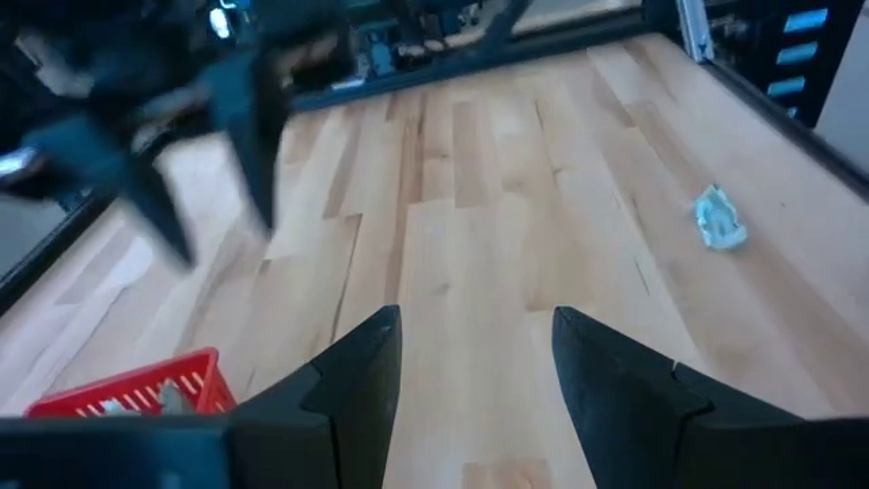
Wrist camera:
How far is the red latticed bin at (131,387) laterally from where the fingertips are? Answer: left 7.2 inches
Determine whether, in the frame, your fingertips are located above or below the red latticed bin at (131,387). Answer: above
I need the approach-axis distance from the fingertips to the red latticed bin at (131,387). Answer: 4.2 inches
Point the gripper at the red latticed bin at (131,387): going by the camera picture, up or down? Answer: down
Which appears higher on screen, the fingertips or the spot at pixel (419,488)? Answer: the fingertips
